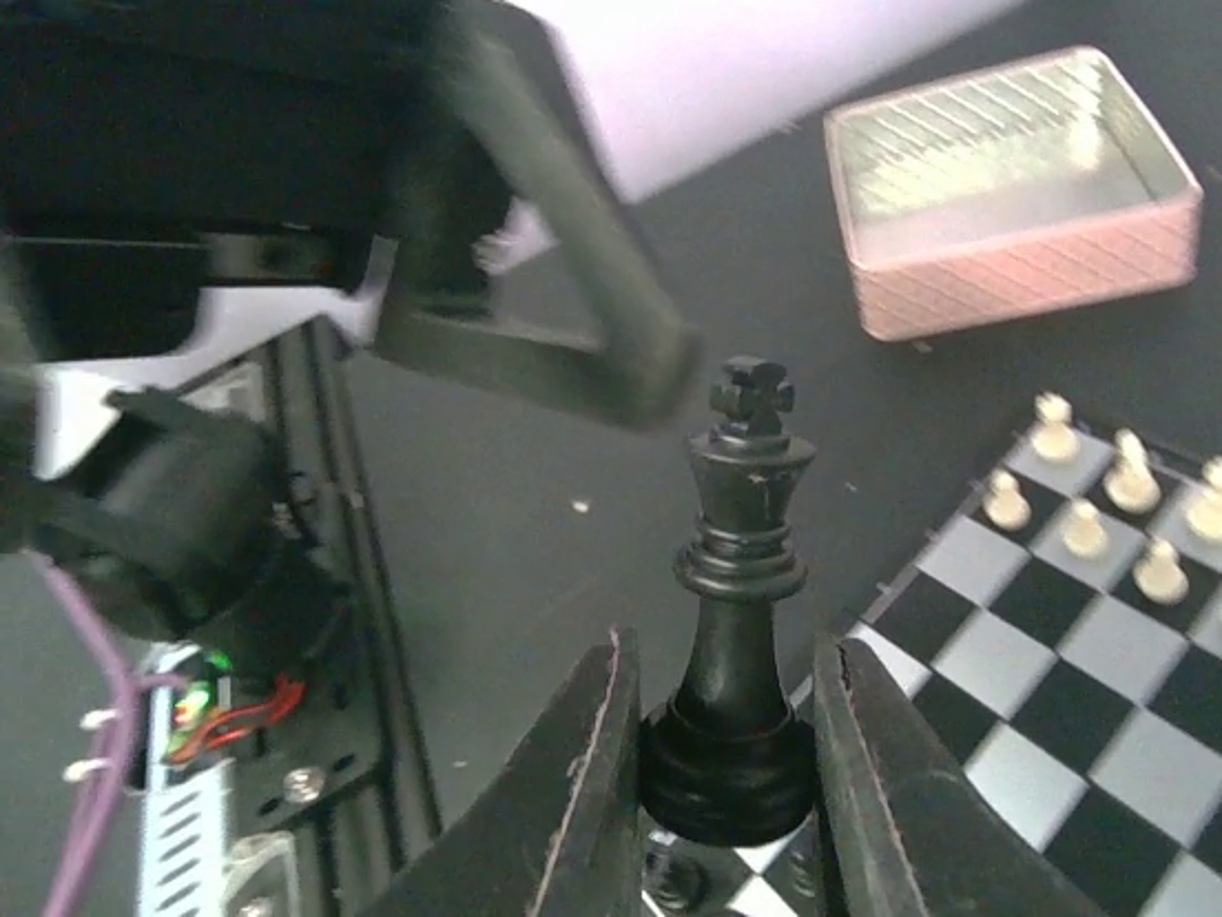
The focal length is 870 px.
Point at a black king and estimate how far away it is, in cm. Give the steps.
Position in the image: (742, 521)
Opposite edges: (727, 362), (727, 847)
Apparent size = 847 - 362 = 485 px
Real size ≈ 4.3 cm
Distance = focal length * real size / apparent size = 870 * 4.3 / 485 = 7.7 cm
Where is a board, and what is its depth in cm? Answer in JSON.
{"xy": [1152, 743], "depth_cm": 28.3}
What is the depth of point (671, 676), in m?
0.368
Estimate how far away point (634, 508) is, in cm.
44.3
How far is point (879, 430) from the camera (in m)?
0.432
